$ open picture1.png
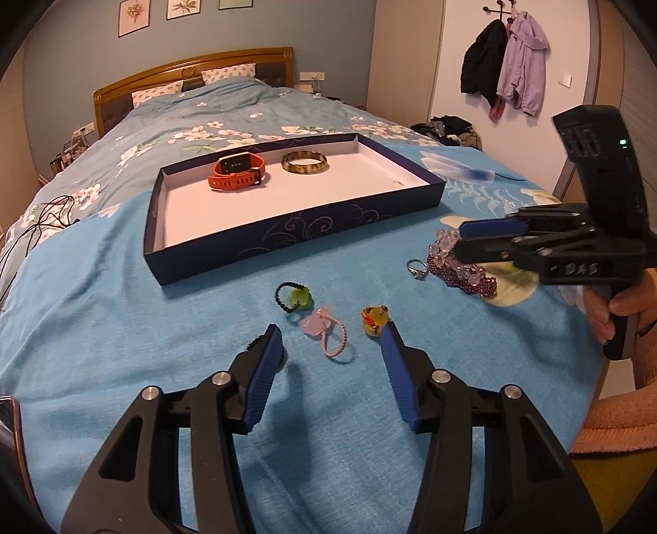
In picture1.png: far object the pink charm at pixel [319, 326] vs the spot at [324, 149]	spot at [324, 149]
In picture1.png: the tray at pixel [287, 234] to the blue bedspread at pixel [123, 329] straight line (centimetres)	15
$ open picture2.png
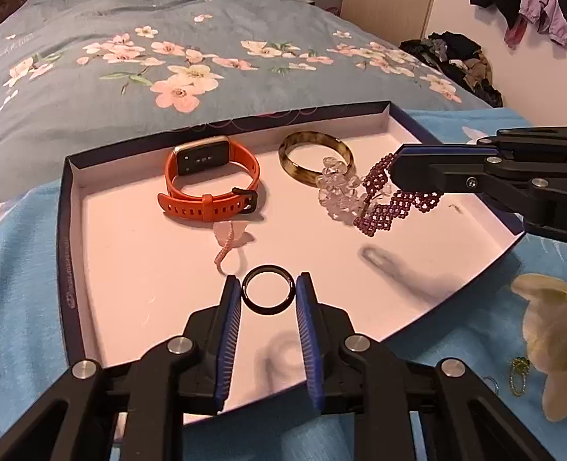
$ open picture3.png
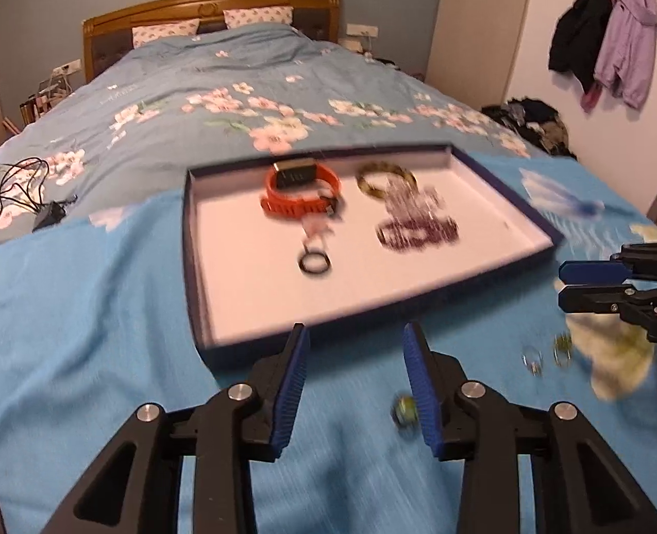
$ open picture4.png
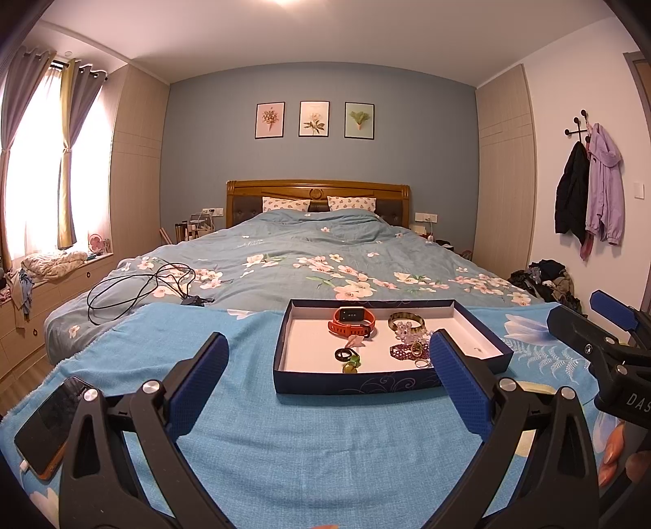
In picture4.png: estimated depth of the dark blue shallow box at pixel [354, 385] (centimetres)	23
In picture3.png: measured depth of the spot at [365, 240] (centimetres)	25
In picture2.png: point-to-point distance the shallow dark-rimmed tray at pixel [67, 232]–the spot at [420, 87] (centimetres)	72
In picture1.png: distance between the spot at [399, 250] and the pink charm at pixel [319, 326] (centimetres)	10
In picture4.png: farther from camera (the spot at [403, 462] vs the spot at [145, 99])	spot at [145, 99]
